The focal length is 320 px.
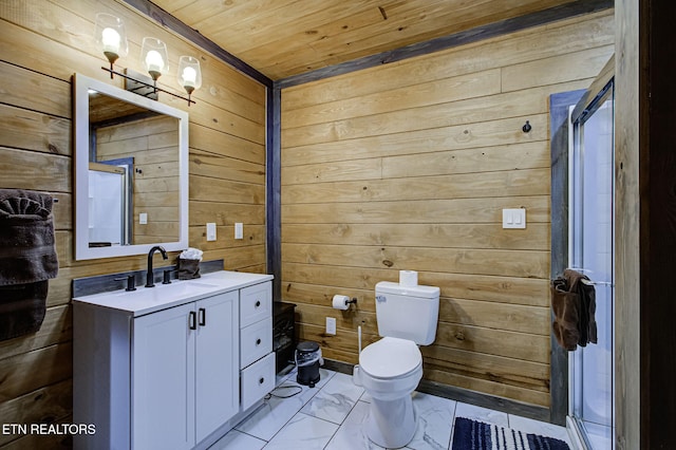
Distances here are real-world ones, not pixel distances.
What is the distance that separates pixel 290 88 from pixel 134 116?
1.33 metres

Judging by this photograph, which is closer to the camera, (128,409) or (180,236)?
(128,409)

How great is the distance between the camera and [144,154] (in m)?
1.85

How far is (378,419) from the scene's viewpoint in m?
1.73

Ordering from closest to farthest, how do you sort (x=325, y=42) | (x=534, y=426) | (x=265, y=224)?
(x=534, y=426), (x=325, y=42), (x=265, y=224)

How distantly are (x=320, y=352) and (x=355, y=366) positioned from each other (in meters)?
0.29

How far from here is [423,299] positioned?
2025 mm

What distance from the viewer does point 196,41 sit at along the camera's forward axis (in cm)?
211

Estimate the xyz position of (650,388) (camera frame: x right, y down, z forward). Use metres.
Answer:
(0.58, 0.30, 0.59)

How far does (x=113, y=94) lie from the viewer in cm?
164

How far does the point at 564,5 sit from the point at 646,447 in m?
2.22

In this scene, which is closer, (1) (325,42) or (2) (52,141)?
(2) (52,141)

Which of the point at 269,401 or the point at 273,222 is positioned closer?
the point at 269,401

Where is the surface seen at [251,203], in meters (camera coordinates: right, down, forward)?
(-0.71, -0.18, 2.60)

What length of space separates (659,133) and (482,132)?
1.56 meters

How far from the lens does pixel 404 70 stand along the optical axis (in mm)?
2277

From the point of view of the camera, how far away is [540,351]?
6.30ft

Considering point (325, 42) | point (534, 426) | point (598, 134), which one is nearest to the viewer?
point (598, 134)

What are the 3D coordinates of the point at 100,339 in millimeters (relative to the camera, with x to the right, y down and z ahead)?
(-1032, 499, 1382)

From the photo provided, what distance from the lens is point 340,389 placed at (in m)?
2.29

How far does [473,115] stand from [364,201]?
0.93 meters

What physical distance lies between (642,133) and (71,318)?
2.13 metres

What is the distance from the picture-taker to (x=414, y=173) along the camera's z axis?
88.4 inches
